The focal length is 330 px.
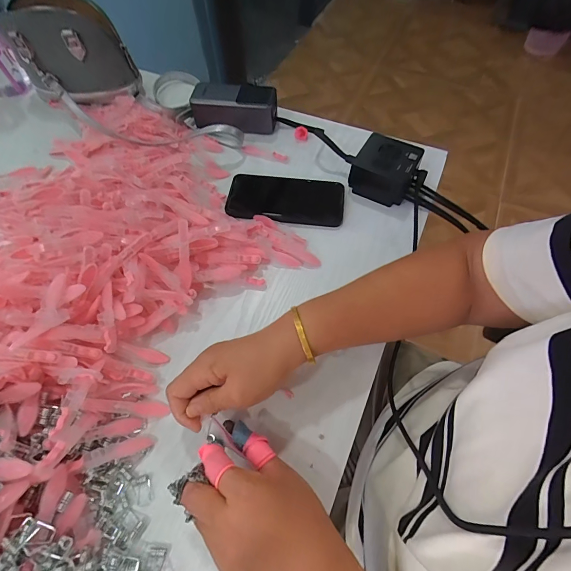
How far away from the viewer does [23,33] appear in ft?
1.615

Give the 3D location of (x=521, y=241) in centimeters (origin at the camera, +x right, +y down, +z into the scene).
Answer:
(19.2, -3.6, 27.0)

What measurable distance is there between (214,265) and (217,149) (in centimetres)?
22.6

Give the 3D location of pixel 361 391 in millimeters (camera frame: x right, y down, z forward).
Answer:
(77, 108, 338)

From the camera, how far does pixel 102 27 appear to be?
50.4 centimetres

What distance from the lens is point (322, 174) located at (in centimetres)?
48.7

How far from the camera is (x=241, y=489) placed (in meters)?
0.234

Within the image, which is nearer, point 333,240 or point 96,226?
point 96,226

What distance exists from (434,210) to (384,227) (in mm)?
80

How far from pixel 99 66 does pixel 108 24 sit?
0.061 metres

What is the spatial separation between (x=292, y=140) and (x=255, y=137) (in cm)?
6.0

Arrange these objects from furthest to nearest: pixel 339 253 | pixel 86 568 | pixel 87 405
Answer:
1. pixel 339 253
2. pixel 87 405
3. pixel 86 568

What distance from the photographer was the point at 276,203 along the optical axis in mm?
455

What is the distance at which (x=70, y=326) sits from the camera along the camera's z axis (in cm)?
32.6

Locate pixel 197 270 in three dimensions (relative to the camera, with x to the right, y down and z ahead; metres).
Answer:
(-0.102, -0.017, 0.383)

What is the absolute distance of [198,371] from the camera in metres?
0.275

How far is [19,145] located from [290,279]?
1.642 ft

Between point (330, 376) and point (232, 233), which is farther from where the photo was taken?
point (232, 233)

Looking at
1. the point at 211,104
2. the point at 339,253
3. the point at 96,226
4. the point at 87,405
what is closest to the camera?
the point at 87,405

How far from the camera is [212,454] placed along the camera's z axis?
0.260m

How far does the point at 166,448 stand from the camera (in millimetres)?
317

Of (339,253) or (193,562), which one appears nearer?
(193,562)

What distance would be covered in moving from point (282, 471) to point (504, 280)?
0.238 meters
